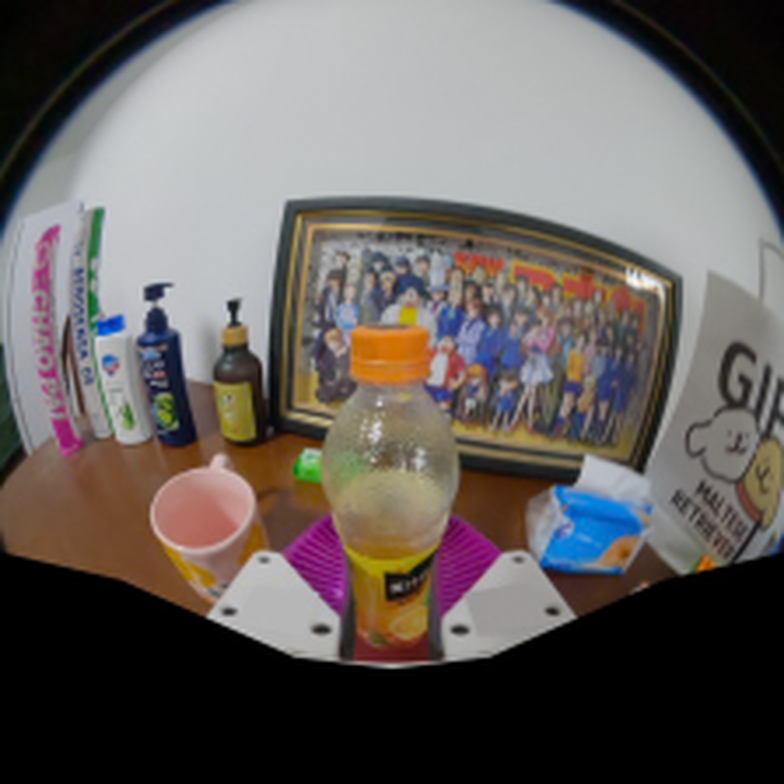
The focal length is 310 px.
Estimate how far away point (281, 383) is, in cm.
43.9
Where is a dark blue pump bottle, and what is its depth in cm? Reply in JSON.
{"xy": [166, 372], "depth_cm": 33.4}
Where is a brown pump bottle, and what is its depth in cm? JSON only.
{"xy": [239, 379], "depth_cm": 37.2}
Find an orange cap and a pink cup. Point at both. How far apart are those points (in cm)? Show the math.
Orange cap: pixel (390, 355), depth ≈ 8.6 cm
Pink cup: pixel (204, 530), depth ≈ 22.7 cm
Difference in the image plane ≈ 23.0 cm
Depth difference = 22.7 − 8.6 = 14.1 cm
Distance = √(difference in the image plane² + depth difference²) = √(23.0² + 14.1²) = 27.0 cm
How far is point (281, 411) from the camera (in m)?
0.449
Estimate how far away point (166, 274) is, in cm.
52.7
